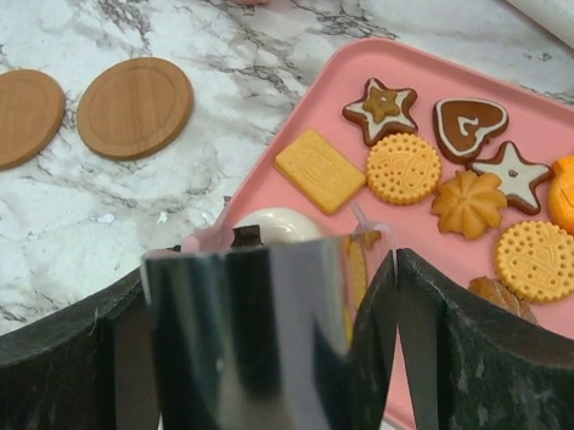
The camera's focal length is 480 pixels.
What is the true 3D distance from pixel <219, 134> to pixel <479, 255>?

Around 19.5 cm

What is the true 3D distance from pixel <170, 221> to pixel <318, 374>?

Around 24.6 cm

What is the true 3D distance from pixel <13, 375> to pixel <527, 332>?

Around 8.1 cm

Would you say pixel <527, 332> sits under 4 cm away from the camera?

No

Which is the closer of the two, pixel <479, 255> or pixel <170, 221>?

Pixel <479, 255>

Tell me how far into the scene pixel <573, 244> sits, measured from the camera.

Around 26.1 cm

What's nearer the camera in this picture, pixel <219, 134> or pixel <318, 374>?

Pixel <318, 374>

